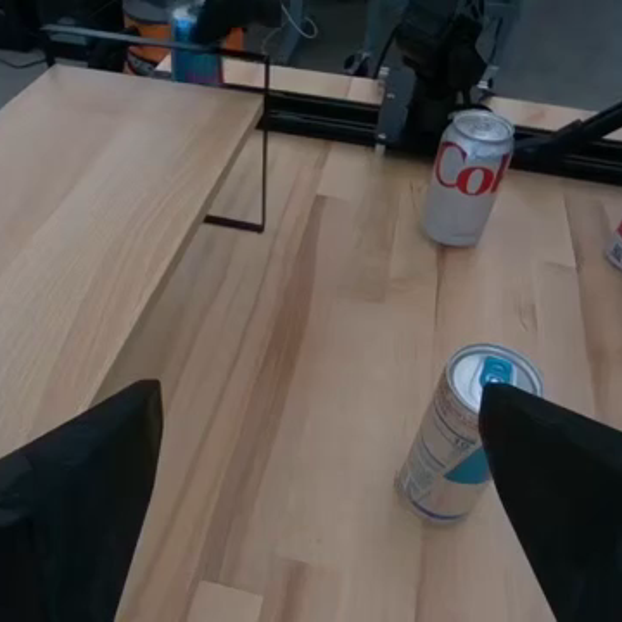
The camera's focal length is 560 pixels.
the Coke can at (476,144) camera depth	490mm
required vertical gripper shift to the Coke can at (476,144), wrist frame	up: 31mm
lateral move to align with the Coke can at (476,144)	right: 156mm
